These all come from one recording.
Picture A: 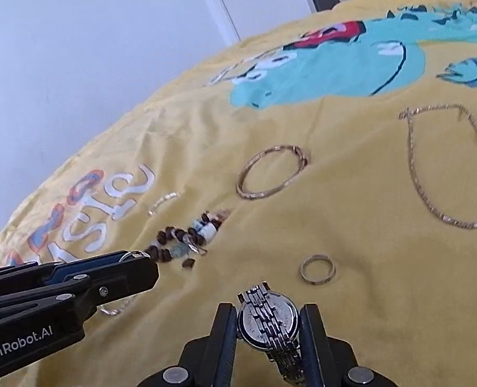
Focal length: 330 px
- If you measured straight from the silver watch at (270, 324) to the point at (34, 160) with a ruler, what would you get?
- around 5.2 ft
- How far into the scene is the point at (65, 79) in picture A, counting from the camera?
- around 4.7 ft
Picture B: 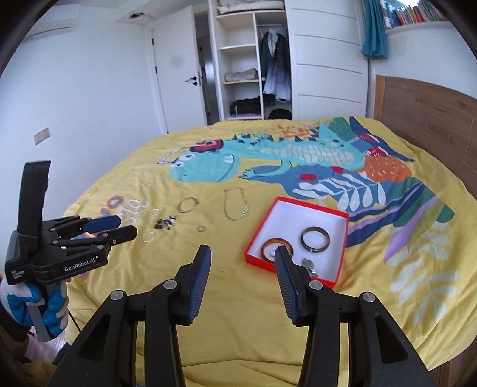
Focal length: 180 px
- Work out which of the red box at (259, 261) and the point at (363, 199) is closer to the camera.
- the red box at (259, 261)
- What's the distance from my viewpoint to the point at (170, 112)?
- around 7.0 ft
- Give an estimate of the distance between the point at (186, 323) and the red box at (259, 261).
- around 1.0 ft
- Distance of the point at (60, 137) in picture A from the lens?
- around 4.7 ft
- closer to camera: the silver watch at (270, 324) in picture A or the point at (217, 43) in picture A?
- the silver watch at (270, 324) in picture A
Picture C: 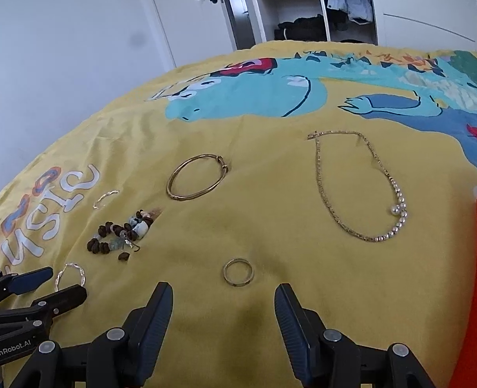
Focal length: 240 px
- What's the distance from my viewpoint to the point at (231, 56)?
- around 2.9 ft
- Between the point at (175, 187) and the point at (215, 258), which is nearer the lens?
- the point at (215, 258)
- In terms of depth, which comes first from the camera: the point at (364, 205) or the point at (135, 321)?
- the point at (135, 321)
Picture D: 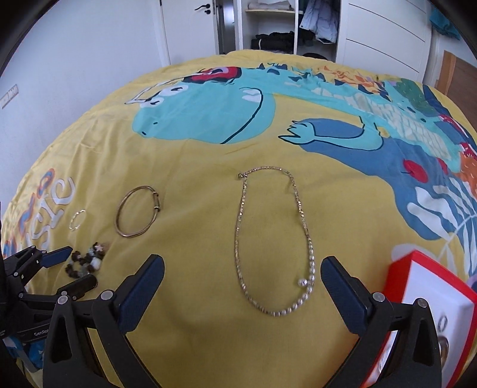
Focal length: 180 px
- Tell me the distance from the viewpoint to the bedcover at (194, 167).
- around 0.7 ft
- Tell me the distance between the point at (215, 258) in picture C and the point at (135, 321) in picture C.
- around 0.3 ft
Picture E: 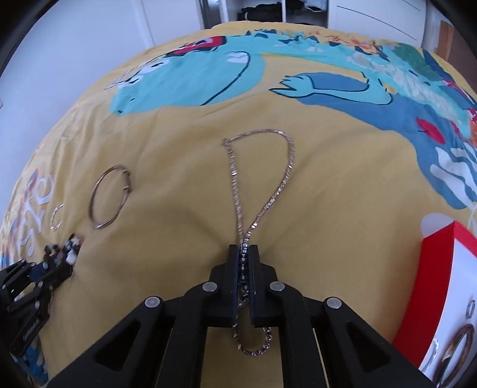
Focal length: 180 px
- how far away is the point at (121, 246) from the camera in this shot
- around 0.4 ft
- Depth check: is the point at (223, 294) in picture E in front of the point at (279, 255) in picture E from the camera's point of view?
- yep
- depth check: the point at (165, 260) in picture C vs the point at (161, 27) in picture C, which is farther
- the point at (161, 27) in picture C
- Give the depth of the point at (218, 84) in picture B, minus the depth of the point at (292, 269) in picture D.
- 4.2 ft
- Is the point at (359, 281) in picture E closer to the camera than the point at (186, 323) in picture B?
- nope
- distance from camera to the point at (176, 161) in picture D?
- around 0.7 ft
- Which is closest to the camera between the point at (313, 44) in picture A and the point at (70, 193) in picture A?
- the point at (70, 193) in picture A
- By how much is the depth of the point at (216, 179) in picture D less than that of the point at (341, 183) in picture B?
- 1.2 ft
